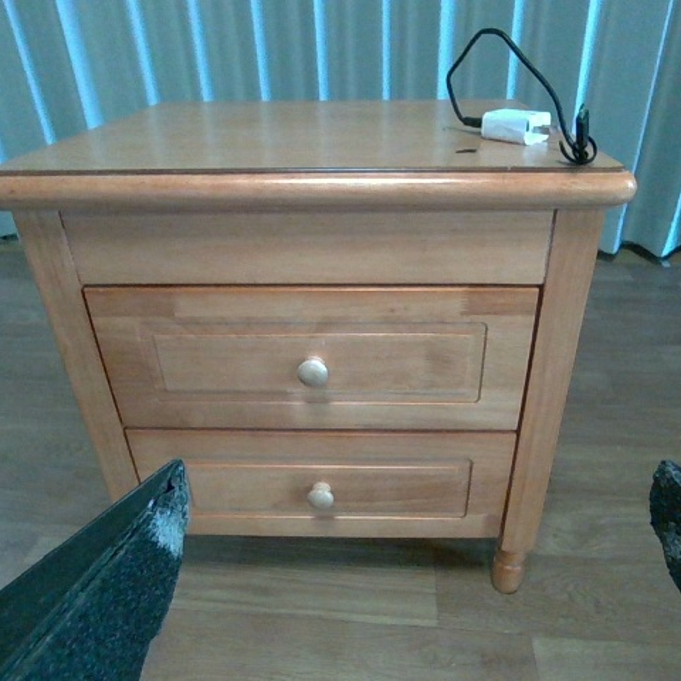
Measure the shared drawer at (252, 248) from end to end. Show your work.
Real size ≈ 37.2 cm
Opposite edges: (70, 248), (548, 248)
Size in pixels = 548 − 70 = 478 px
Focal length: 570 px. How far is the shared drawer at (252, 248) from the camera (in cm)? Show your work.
Depth = focal length × real size / size in pixels = 570 × 37.2 / 478 = 44.4 cm
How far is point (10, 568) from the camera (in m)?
0.71
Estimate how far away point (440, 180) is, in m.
0.40
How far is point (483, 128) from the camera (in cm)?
50.5
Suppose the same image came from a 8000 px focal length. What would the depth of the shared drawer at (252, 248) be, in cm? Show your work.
Depth = focal length × real size / size in pixels = 8000 × 37.2 / 478 = 622.6 cm
